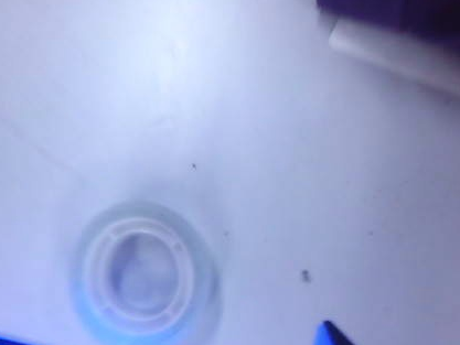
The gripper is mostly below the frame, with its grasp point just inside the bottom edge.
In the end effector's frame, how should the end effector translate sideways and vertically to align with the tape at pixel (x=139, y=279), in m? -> 0.005 m to the left, then 0.053 m down.
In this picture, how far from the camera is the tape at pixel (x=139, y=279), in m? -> 0.176 m.
